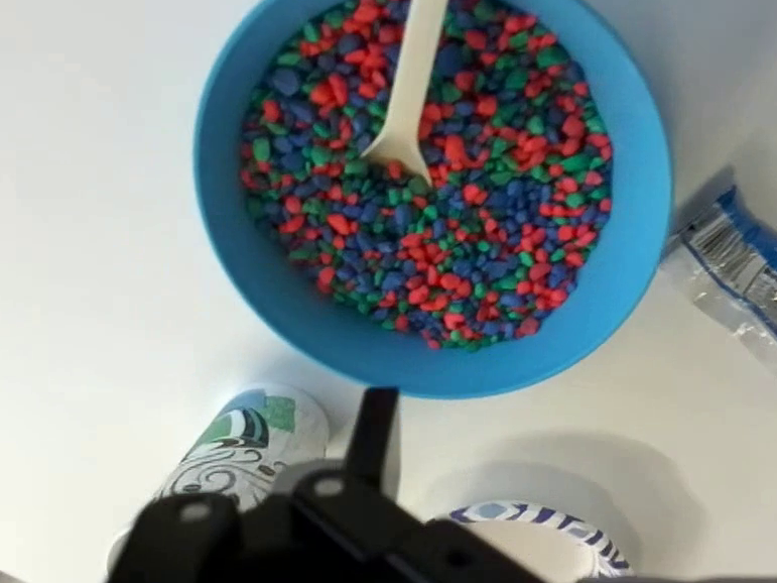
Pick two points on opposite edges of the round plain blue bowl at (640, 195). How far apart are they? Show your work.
Actual size ~ 17.5 cm
Edges: (196, 186), (672, 186)
Apparent size = 672 - 196 = 476 px
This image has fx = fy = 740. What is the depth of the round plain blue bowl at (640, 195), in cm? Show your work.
Distance = focal length * actual size / apparent size = 740 * 17.5 / 476 = 27.2 cm
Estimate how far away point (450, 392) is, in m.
0.319
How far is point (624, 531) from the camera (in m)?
0.447
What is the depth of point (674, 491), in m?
0.426
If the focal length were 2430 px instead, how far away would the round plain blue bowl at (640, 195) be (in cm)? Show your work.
Distance = focal length * actual size / apparent size = 2430 * 17.5 / 476 = 89.3 cm
